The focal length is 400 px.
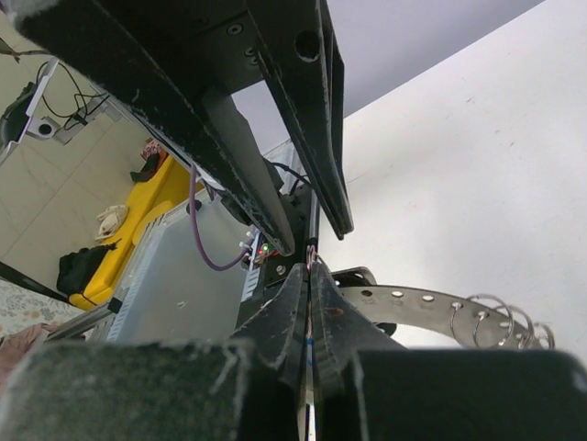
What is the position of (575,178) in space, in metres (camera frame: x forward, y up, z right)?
(0.363, 0.040, 0.270)

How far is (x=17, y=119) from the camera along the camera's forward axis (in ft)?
2.392

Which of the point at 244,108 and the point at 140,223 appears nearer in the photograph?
the point at 244,108

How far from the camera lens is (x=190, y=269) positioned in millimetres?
756

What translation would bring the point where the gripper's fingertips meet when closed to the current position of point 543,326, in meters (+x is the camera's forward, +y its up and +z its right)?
(0.144, -0.063, 0.186)

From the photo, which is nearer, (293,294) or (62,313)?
(293,294)

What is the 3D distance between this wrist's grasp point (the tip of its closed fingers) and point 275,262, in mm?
431

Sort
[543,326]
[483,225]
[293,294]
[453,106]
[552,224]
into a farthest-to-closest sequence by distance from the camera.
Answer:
1. [453,106]
2. [483,225]
3. [552,224]
4. [543,326]
5. [293,294]

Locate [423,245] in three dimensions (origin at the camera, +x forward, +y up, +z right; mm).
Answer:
(432, -28, 144)

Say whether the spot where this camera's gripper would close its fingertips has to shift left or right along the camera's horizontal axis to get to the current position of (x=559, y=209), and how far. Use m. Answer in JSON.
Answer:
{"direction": "right", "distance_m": 0.241}

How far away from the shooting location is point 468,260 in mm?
382

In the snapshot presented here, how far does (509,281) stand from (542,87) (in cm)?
28.0

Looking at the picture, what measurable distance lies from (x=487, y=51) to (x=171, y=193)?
2623 mm

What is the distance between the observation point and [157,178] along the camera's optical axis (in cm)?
302.3

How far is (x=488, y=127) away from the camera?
48.9 cm

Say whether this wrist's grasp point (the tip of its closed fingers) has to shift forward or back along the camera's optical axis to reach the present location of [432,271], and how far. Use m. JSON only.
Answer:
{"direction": "forward", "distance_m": 0.253}

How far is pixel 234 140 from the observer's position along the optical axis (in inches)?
5.99

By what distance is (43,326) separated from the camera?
96.4 centimetres

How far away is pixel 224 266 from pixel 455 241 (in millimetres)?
358

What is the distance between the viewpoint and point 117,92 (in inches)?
4.62

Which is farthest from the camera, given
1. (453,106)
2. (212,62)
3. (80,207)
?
(80,207)

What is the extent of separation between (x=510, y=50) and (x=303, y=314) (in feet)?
2.059

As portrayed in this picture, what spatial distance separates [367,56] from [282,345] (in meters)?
0.735

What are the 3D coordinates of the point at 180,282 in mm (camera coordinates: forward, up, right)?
(747, -115, -210)

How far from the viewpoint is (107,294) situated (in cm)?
235.1

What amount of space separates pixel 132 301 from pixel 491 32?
0.833 metres

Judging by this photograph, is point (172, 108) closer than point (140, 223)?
Yes
